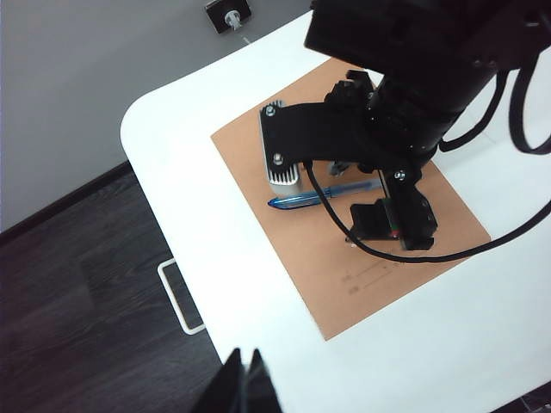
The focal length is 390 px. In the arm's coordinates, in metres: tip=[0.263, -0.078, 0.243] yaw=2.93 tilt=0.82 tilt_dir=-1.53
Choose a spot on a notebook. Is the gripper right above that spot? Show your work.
Notebook: pixel (318, 275)
Going straight down, the gripper lands at: (352, 331)
Gap right in the image ≈ -0.031 m
Gap up in the image ≈ 0.053 m
Image right, in the arm's axes = (cos(yaw), sin(yaw)) = (cos(2.93), sin(2.93)) = (-0.978, 0.210)
Image up, in the arm's axes = (-sin(yaw), cos(yaw)) = (-0.210, -0.978)
Move = gap right * image right + gap up * image up = -0.031 * (-0.978, 0.210) + 0.053 * (-0.210, -0.978) = (0.019, -0.058) m
Goal = tip + move = (0.263, -0.078) + (0.019, -0.058) = (0.282, -0.136) m
Length of the move = sqrt(0.019^2 + (-0.058)^2) = 0.061 m
Lined up (within 0.02 m)? 0.061 >= 0.02, so no
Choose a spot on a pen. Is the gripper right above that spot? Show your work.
Pen: pixel (297, 200)
Going straight down, the gripper lands at: (352, 331)
Gap right in the image ≈ -0.050 m
Gap up in the image ≈ 0.127 m
Image right, in the arm's axes = (cos(yaw), sin(yaw)) = (cos(2.93), sin(2.93)) = (-0.978, 0.210)
Image up, in the arm's axes = (-sin(yaw), cos(yaw)) = (-0.210, -0.978)
Move = gap right * image right + gap up * image up = -0.050 * (-0.978, 0.210) + 0.127 * (-0.210, -0.978) = (0.022, -0.135) m
Goal = tip + move = (0.263, -0.078) + (0.022, -0.135) = (0.285, -0.213) m
Length of the move = sqrt(0.022^2 + (-0.135)^2) = 0.137 m
Lined up (within 0.02 m)? 0.137 >= 0.02, so no
